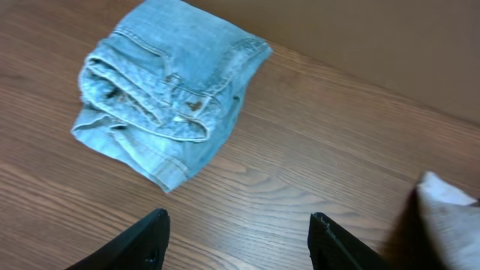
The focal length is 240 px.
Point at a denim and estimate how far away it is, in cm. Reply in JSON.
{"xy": [167, 72], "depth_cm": 36.4}
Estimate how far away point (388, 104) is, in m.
0.46
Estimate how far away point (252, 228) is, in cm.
34.1
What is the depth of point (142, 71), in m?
0.35
